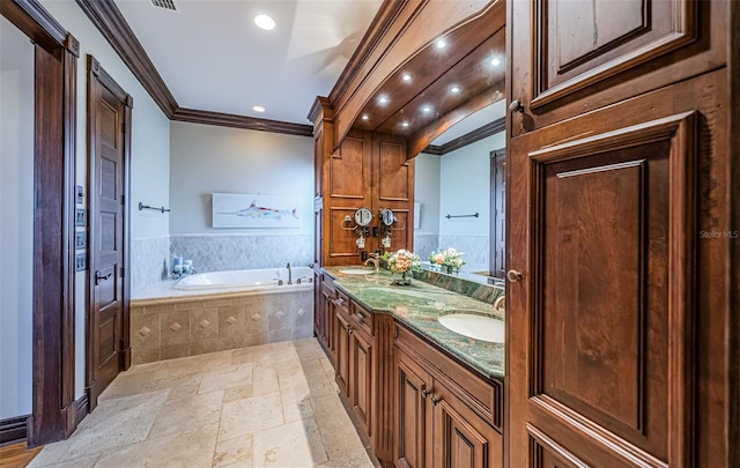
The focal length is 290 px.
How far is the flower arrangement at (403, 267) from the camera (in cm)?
217.0
